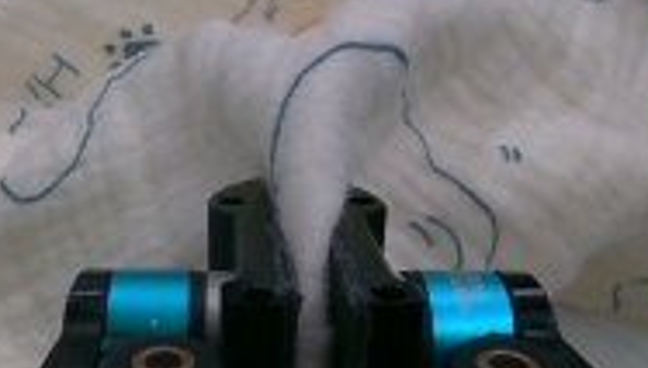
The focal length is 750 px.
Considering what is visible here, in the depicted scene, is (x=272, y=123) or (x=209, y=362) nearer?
(x=209, y=362)

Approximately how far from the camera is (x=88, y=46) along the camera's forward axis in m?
0.18

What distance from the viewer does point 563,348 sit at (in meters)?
0.08

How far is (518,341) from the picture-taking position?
0.08 meters

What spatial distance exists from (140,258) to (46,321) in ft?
0.07

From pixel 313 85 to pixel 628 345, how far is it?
0.11m

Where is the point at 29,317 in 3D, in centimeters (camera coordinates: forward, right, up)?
(12.5, -5.1, -2.3)

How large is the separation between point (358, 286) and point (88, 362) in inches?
1.18

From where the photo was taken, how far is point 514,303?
0.09m

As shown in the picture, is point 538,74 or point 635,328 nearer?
point 538,74

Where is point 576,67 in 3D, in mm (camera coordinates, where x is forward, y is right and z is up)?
(153, 47, 22)

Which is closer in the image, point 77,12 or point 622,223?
point 622,223

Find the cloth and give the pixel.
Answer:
[1, 140]

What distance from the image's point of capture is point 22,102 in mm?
175

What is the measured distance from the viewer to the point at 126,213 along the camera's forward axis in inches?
4.94

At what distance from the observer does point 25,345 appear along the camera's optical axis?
12.2 centimetres

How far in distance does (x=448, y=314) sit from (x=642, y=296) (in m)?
0.11

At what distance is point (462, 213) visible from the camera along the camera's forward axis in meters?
0.13
